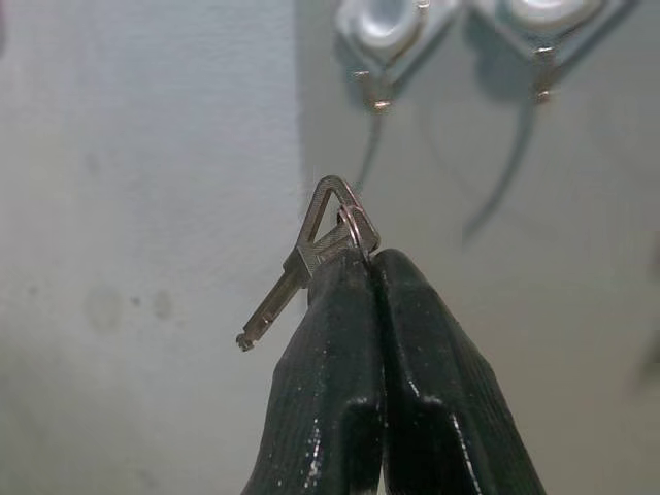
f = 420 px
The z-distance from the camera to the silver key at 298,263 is 11.5 cm.
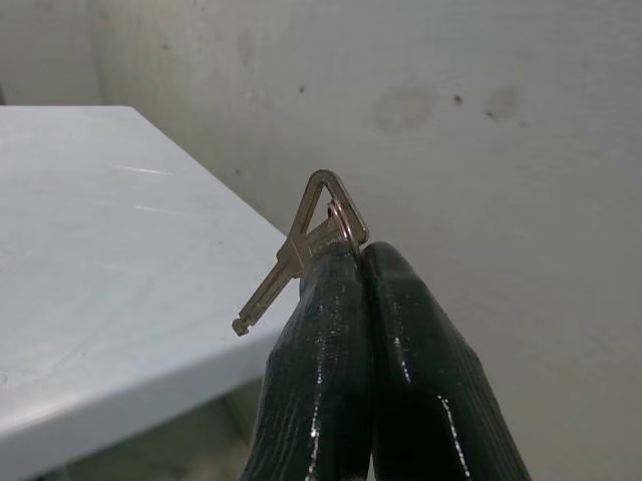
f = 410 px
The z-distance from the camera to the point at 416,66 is 34.9 cm.
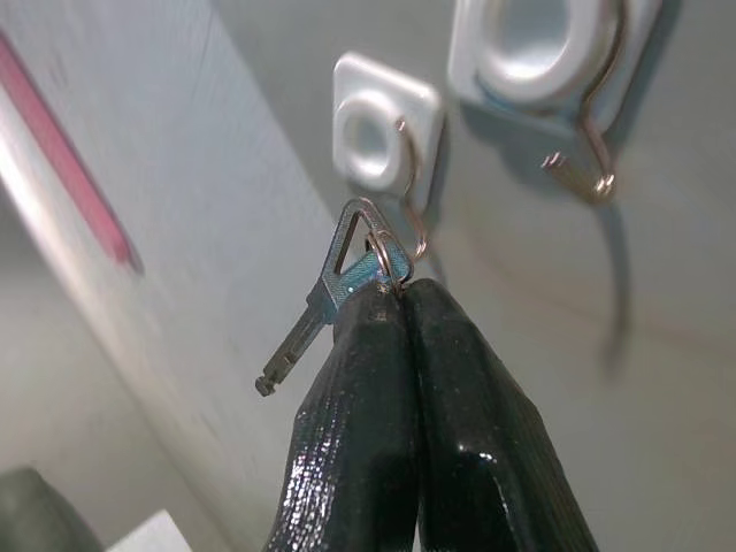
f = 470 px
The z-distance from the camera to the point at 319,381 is 6.9 cm.
